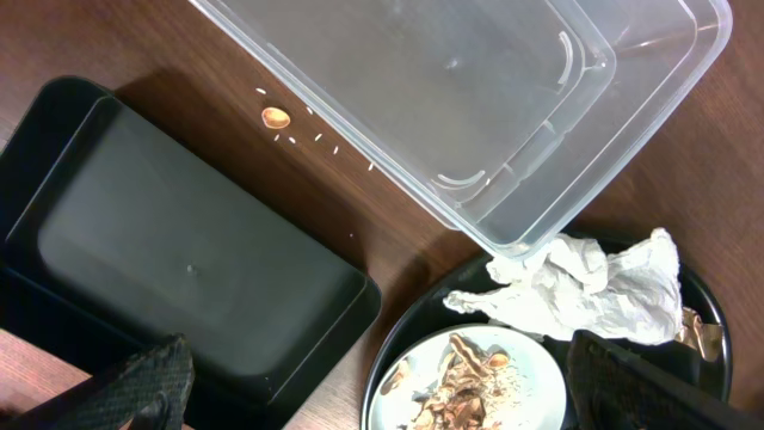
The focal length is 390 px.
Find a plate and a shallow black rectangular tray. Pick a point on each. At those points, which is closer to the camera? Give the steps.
Plate: at (540, 398), depth ≈ 36.6 cm
Shallow black rectangular tray: at (147, 255), depth ≈ 31.2 cm
Comparison: 31.2 < 36.6
Answer: shallow black rectangular tray
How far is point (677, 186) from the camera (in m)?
0.347
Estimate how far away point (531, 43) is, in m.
0.302
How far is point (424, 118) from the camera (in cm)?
30.7
